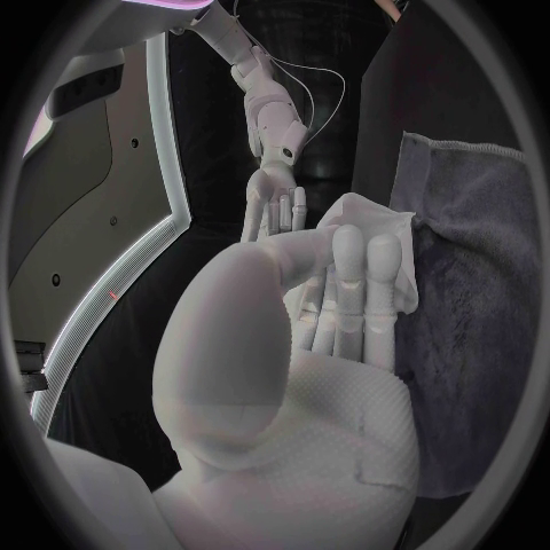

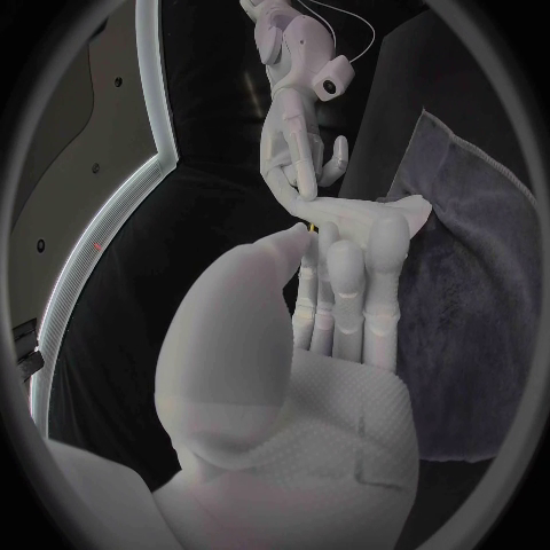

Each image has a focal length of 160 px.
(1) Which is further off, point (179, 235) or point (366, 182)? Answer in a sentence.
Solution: Point (179, 235) is the farther one.
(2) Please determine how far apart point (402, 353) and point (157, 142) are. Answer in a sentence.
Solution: It comes to 183.6 cm.
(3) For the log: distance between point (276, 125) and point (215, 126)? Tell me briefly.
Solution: Straight line: 123.3 cm.
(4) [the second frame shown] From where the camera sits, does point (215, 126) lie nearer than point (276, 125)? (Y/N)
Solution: N
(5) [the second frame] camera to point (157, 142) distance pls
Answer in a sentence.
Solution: I'd estimate 97.7 cm.
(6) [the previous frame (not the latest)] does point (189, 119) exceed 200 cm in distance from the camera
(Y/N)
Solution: N
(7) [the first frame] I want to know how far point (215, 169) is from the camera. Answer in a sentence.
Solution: It's roughly 115.7 cm from the lens.
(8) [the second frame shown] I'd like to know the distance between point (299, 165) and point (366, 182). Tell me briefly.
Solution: Looks like 31.5 cm.
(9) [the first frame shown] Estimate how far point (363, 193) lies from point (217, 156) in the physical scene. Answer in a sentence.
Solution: I'd say 119.1 cm.
